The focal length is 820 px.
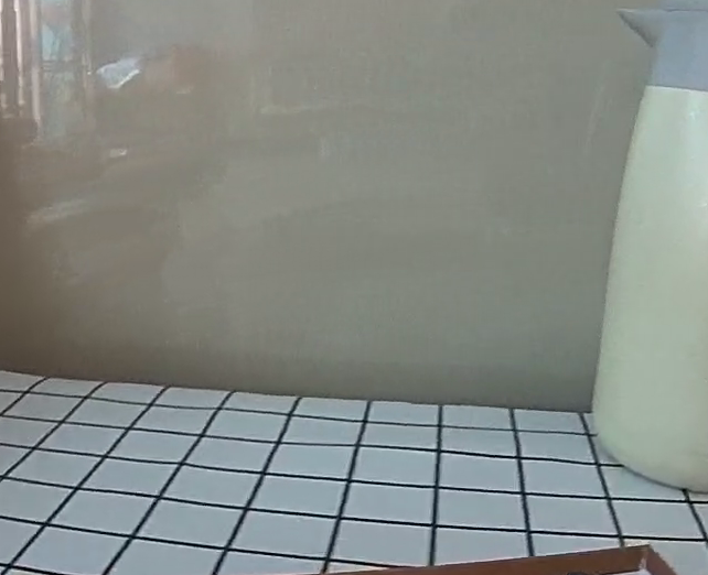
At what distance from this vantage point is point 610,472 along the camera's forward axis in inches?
17.94

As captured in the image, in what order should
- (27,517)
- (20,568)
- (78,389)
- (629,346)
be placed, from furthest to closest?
(78,389), (629,346), (27,517), (20,568)

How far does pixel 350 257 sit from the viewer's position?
569mm

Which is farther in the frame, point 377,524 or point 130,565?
point 377,524

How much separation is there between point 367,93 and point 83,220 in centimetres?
22.7

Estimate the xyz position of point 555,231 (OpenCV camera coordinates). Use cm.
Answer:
(13.6, -3.9, 54.7)

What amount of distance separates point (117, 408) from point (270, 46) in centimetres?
26.4

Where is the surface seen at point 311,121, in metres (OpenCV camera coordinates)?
(-0.028, -0.112, 0.552)

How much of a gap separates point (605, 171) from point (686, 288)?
0.15 metres

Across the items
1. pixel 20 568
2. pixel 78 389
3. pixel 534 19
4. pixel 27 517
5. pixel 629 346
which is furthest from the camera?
pixel 78 389

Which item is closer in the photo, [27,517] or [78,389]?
[27,517]

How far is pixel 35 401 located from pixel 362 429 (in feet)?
0.74

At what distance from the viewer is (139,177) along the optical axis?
576 millimetres

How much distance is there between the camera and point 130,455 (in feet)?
1.52

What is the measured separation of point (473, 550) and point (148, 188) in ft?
1.14

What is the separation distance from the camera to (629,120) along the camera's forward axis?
0.52 m

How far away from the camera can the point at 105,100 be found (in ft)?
1.86

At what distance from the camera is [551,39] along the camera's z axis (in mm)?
519

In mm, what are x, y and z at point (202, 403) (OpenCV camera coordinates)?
(-101, 77, 541)

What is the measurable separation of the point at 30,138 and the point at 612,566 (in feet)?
1.63

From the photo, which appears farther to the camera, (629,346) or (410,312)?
(410,312)

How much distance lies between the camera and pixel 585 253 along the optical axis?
547 mm

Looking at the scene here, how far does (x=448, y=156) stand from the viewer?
546 millimetres
